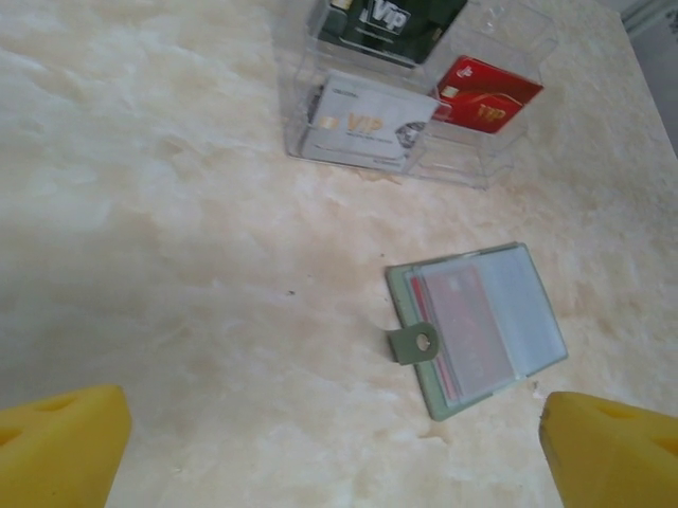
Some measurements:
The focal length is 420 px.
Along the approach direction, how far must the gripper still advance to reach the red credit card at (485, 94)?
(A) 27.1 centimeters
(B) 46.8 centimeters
A
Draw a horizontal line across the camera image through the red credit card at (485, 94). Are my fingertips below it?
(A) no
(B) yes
B
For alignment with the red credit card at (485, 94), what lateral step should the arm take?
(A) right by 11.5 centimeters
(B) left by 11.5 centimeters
A
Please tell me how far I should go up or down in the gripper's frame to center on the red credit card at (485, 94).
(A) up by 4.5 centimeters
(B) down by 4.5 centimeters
A
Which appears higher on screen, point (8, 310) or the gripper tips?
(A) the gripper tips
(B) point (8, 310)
B
